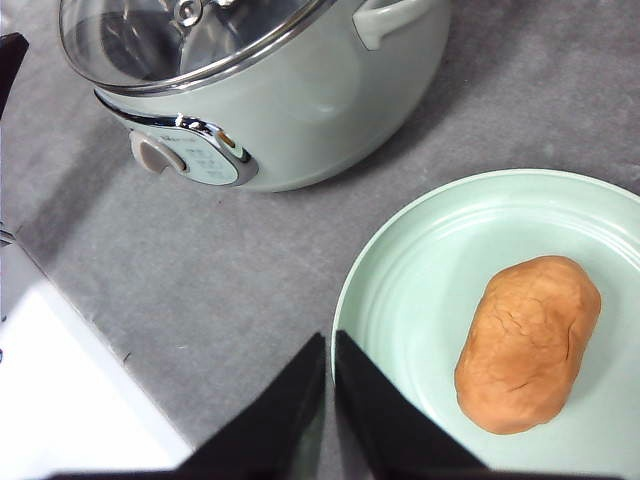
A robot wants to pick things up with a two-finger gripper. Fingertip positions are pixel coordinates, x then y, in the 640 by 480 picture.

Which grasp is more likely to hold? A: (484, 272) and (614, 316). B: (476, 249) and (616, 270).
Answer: A

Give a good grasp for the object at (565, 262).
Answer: [[455, 318], [603, 375]]

